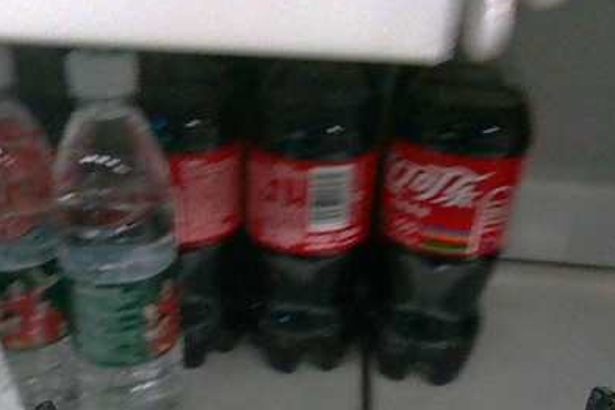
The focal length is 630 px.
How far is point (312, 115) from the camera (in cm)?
33.8
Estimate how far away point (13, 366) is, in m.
0.354
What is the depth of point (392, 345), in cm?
40.6
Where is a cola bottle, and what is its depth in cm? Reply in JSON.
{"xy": [459, 144], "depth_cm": 33.0}
